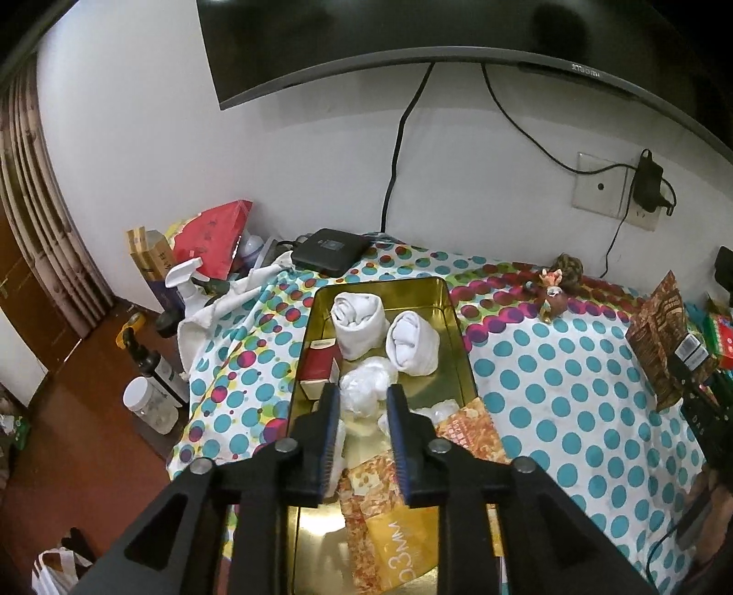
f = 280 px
Which is further off, the gold tin at pixel x=449, y=313 or the orange snack packet at pixel x=390, y=526? -> the gold tin
Tell me the distance between the camera and the black box at pixel x=330, y=249. I need it in mm. -> The black box at pixel x=330, y=249 sits about 457 mm away.
I'd like the distance from the camera to the spray bottle at pixel x=183, y=279. I need it in mm. -> That's 409 mm.
Is the spot at x=191, y=381 further back in the scene than the red box at pixel x=318, y=366? Reply YES or NO. -> YES
Distance of the spot at x=123, y=368 from the lens, in mm? -> 1217 mm from the camera.
So how much further back is the spot at x=184, y=361 than the spot at x=379, y=82, then, in mm? -> The gap is 82 mm.
Distance of the spot at x=283, y=475 from the lens, in mm? -> It's about 68 mm away.
